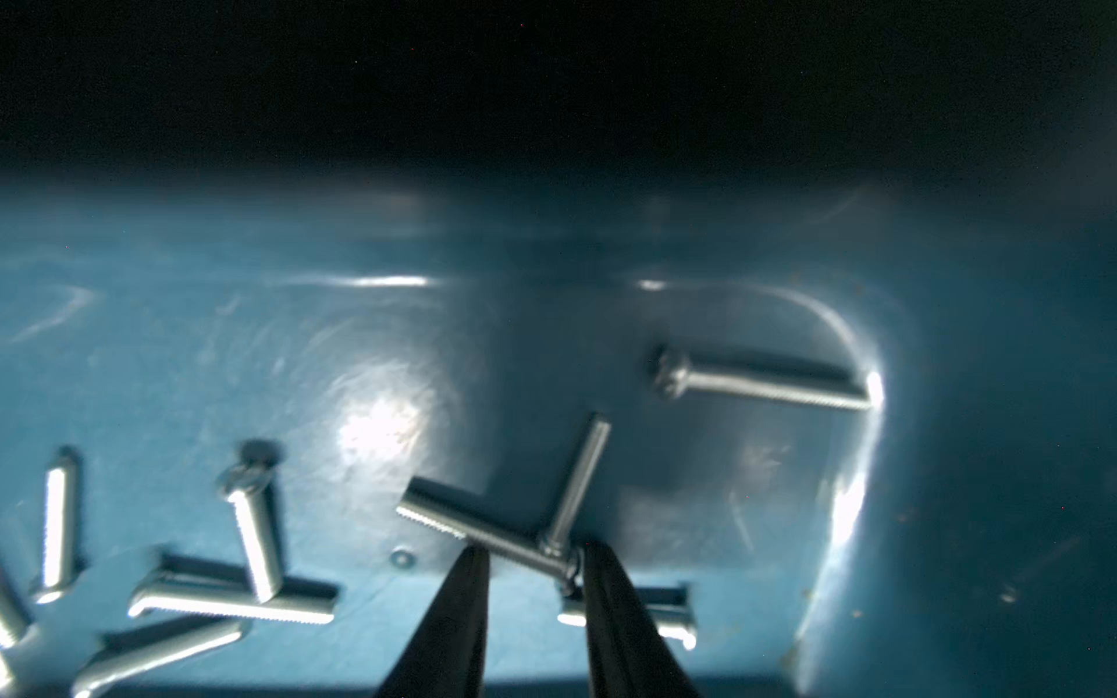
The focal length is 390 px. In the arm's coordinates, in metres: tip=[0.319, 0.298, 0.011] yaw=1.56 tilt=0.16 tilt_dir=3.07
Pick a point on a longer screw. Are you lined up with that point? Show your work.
Longer screw: pixel (680, 376)
Going straight down, the gripper lands at: (544, 565)
Gap right in the image ≈ 0.027 m
Gap up in the image ≈ 0.047 m
Image right, in the arm's axes = (cos(yaw), sin(yaw)) = (cos(1.56), sin(1.56)) = (0.011, 1.000)
Image up, in the arm's axes = (-sin(yaw), cos(yaw)) = (-1.000, 0.011)
Move = gap right × image right + gap up × image up = 0.027 × (0.011, 1.000) + 0.047 × (-1.000, 0.011) = (-0.047, 0.028) m
Goal = tip + move = (0.319, 0.298) + (-0.047, 0.028) = (0.272, 0.326) m
Length of the move = √((-0.047)² + 0.028²) = 0.055 m
Lined up (within 0.02 m)? 0.055 ≥ 0.02, so no
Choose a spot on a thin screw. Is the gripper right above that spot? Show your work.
Thin screw: pixel (246, 478)
Going straight down, the gripper lands at: (544, 565)
Gap right in the image ≈ -0.066 m
Gap up in the image ≈ 0.023 m
Image right, in the arm's axes = (cos(yaw), sin(yaw)) = (cos(1.56), sin(1.56)) = (0.011, 1.000)
Image up, in the arm's axes = (-sin(yaw), cos(yaw)) = (-1.000, 0.011)
Move = gap right × image right + gap up × image up = -0.066 × (0.011, 1.000) + 0.023 × (-1.000, 0.011) = (-0.024, -0.066) m
Goal = tip + move = (0.319, 0.298) + (-0.024, -0.066) = (0.295, 0.232) m
Length of the move = √((-0.024)² + (-0.066)²) = 0.070 m
Lined up (within 0.02 m)? 0.070 ≥ 0.02, so no
